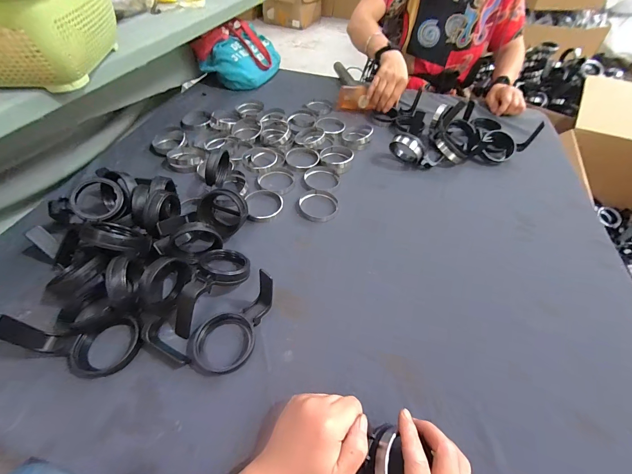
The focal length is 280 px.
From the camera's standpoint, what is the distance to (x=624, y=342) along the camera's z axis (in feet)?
1.19

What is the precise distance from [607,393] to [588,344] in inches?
2.29

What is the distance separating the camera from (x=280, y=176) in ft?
1.83

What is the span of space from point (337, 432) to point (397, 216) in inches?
14.23

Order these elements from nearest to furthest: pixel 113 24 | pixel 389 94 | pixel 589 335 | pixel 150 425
pixel 150 425
pixel 589 335
pixel 113 24
pixel 389 94

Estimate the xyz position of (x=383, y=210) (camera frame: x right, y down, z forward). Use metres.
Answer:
(0.125, -0.050, 0.520)

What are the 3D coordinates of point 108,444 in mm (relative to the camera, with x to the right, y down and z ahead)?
(-219, 219, 294)

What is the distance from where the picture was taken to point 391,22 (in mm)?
875

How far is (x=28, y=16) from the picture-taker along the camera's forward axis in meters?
0.30

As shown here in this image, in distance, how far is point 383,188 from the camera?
552 mm

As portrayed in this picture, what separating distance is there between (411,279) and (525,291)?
170 millimetres

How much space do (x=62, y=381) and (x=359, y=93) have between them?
0.77 m

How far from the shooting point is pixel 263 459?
266 mm

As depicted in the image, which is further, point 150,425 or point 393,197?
point 393,197

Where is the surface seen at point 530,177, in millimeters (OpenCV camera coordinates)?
(448, -125, 584)

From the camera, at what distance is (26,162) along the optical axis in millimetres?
516

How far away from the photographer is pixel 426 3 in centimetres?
79.5

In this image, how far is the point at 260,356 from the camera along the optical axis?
0.35m

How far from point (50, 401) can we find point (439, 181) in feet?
2.21

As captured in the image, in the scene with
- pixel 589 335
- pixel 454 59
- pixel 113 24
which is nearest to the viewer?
pixel 589 335

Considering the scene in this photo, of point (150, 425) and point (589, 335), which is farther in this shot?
point (589, 335)

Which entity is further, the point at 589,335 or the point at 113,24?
the point at 113,24

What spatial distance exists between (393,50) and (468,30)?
0.33 m
